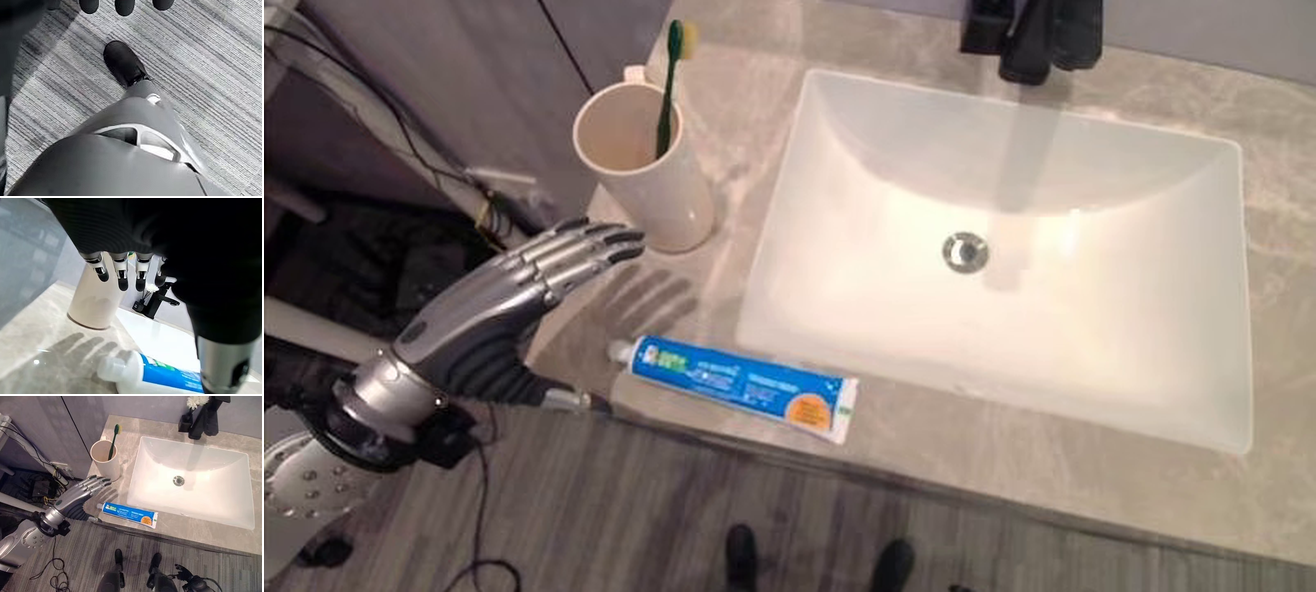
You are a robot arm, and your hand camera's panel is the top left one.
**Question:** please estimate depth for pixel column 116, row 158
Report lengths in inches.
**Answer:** roughly 4.3 in

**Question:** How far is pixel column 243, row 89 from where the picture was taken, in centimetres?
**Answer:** roughly 58.8 cm

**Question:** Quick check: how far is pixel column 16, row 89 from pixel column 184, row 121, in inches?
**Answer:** roughly 15.1 in

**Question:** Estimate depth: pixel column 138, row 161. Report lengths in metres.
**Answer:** roughly 0.114 m

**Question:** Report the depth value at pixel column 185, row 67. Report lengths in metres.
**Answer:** roughly 0.581 m

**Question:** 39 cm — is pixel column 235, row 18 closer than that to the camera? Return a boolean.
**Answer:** false

